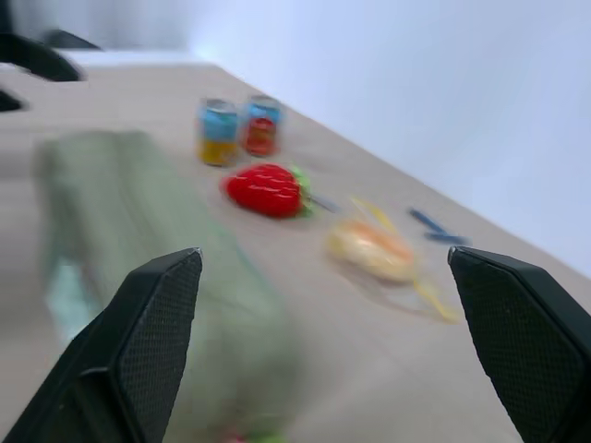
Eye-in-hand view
The physical width of the strawberry plush seen at (270, 189) comes out to 69 millimeters.
Judging from the image, the strawberry plush seen at (270, 189) is about 111 millimeters long.
The strawberry plush seen at (270, 189) appears at a camera distance of 468 millimeters.
